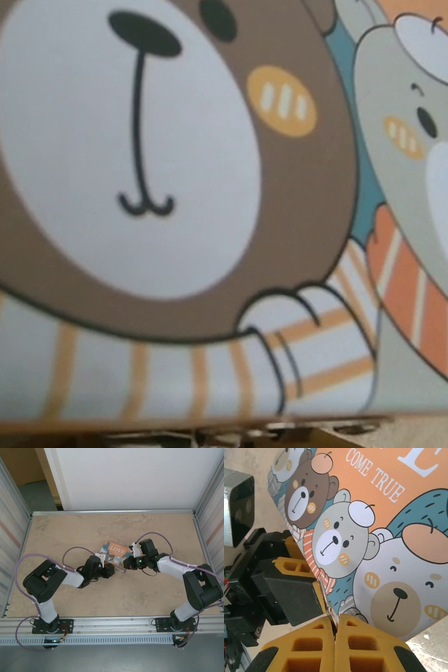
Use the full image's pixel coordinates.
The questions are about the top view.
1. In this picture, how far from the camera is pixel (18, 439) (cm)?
9 cm
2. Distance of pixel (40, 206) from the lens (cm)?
4 cm
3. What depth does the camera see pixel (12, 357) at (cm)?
4 cm
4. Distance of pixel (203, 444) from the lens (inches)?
3 in
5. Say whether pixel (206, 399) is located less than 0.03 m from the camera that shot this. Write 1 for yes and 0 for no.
0
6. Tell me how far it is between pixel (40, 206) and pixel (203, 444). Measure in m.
0.04 m
